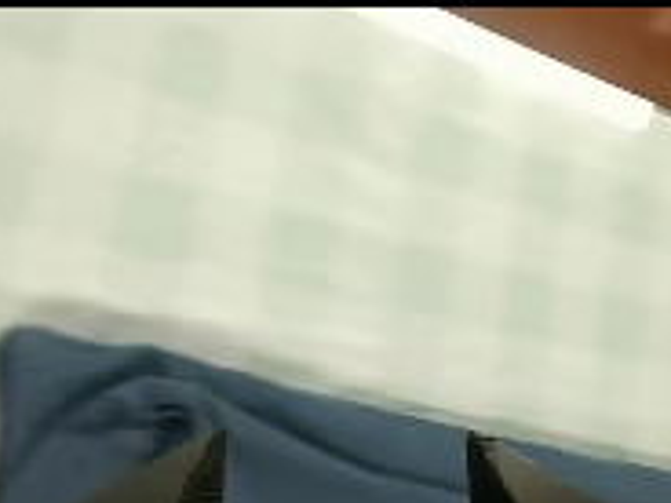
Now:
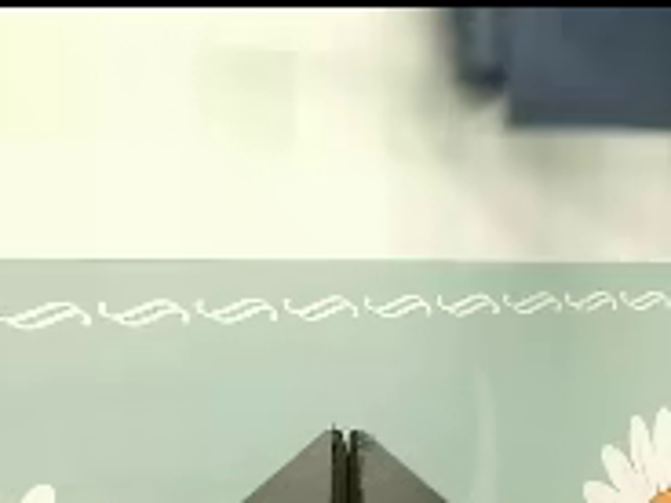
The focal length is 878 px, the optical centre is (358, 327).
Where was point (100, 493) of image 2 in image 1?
out of view
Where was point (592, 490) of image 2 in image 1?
out of view
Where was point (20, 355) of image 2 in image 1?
out of view
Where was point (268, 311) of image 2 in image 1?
out of view
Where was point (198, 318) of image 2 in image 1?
out of view
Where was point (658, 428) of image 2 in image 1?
out of view
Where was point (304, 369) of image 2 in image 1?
out of view
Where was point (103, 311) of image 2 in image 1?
out of view
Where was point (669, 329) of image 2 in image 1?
out of view
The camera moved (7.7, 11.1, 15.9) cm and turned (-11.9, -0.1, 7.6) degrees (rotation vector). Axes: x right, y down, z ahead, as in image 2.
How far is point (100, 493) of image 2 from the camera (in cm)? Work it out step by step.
Same point in image 1: out of view, so can't triangulate
Depth by eye ~ 30.3 cm
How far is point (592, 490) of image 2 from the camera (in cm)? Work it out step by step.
Same point in image 1: out of view, so can't triangulate
Depth by eye ~ 40.6 cm
